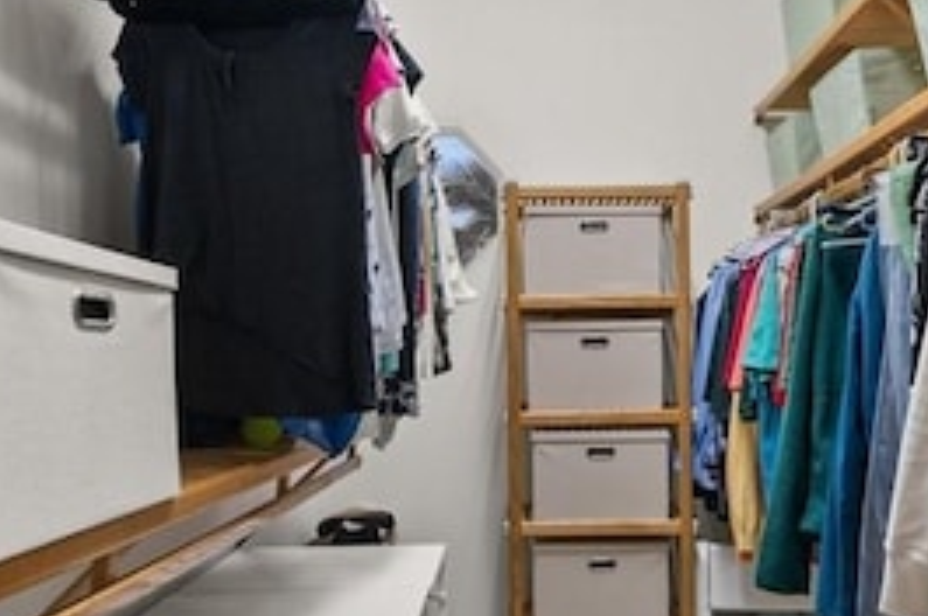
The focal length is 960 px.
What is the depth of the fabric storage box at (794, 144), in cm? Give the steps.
Endpoints: (791, 112), (791, 182)
Real size ≈ 20.9 cm
Apparent size = 182 - 112 = 70 px
Distance = focal length · real size / apparent size = 960 · 20.9 / 70 = 286.6 cm
